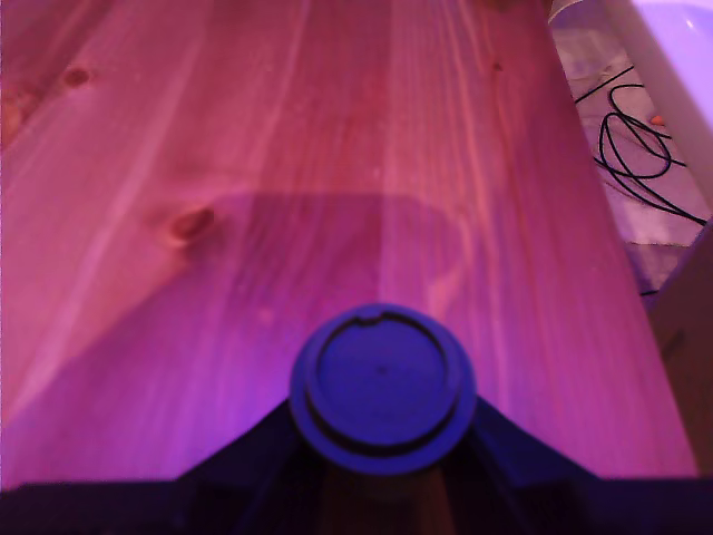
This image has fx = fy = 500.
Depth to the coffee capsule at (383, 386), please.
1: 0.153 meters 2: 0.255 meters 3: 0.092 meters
3

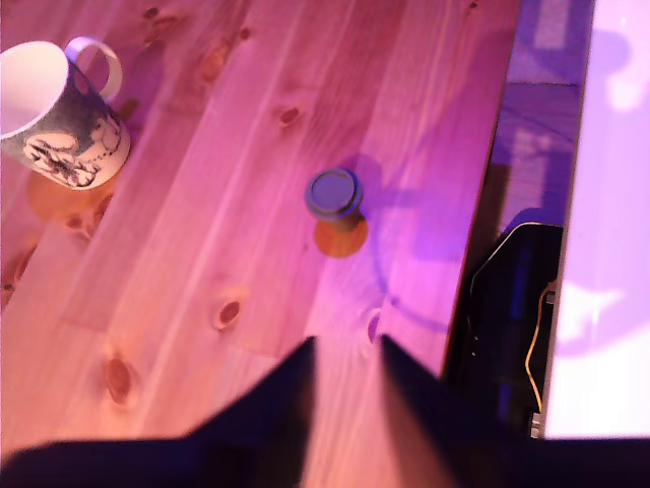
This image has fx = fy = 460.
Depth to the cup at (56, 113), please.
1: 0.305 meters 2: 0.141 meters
1

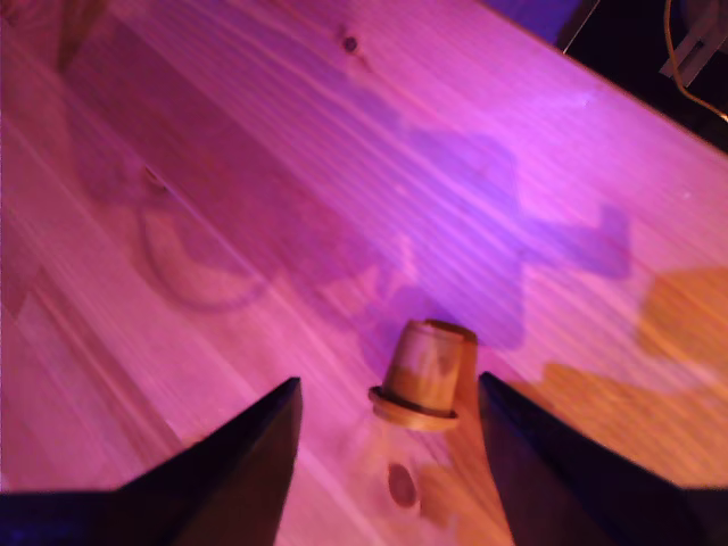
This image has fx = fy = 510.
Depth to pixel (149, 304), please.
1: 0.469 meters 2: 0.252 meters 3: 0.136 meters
2

